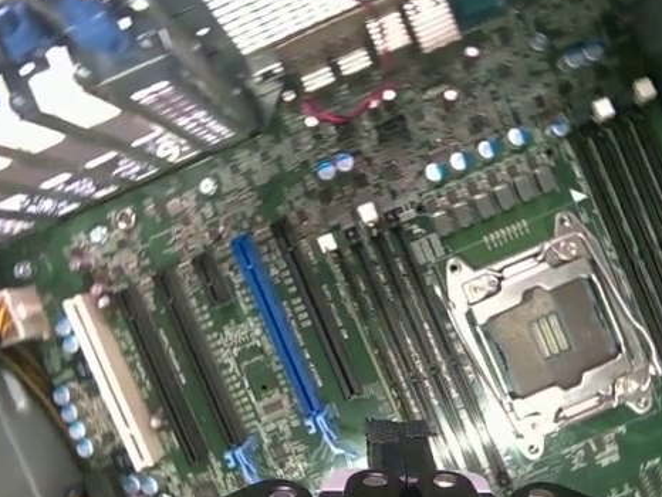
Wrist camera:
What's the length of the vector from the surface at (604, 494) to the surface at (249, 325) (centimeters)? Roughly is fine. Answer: approx. 19 cm
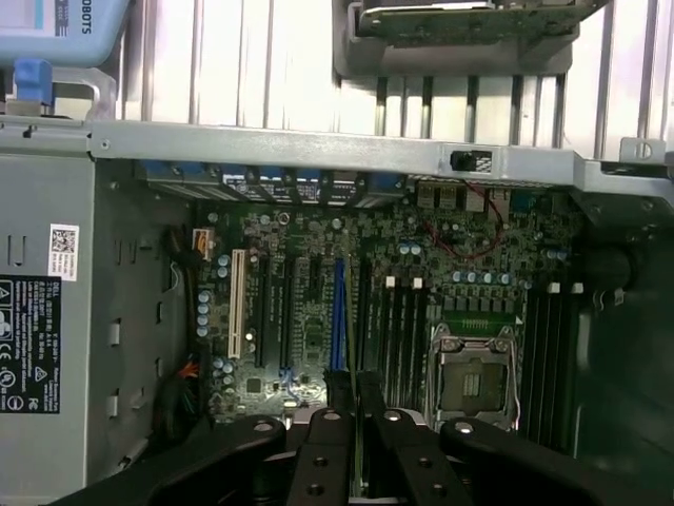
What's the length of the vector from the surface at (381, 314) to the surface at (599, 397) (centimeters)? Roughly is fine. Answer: approx. 19 cm
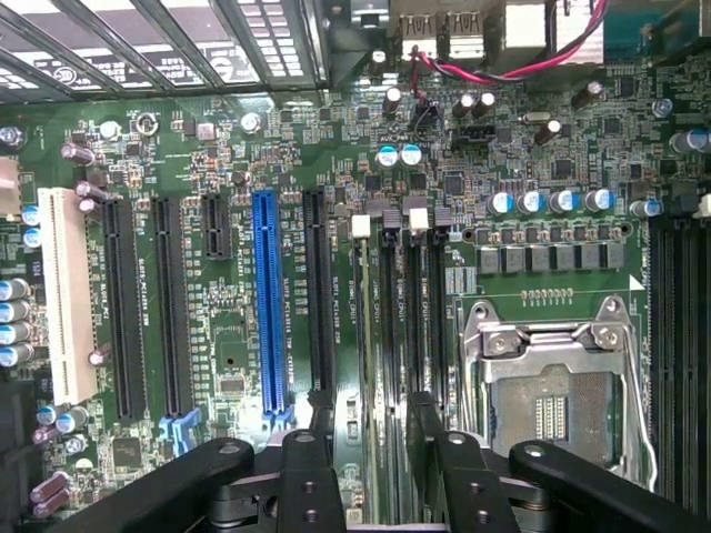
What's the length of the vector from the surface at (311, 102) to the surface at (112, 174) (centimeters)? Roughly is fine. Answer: approx. 9 cm
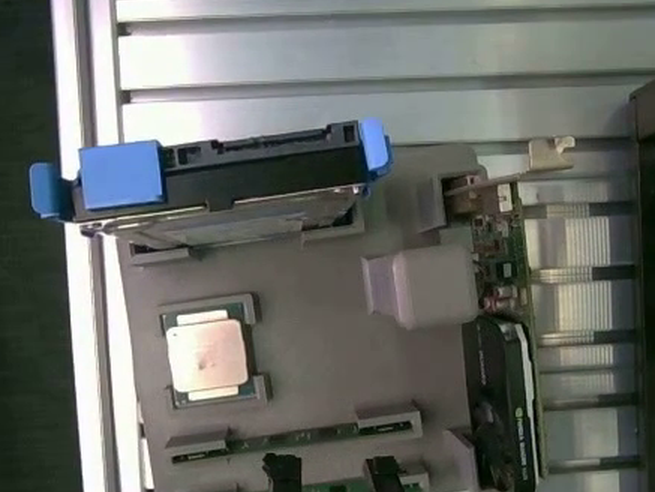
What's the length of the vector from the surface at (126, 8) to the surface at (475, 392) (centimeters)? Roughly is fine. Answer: approx. 30 cm
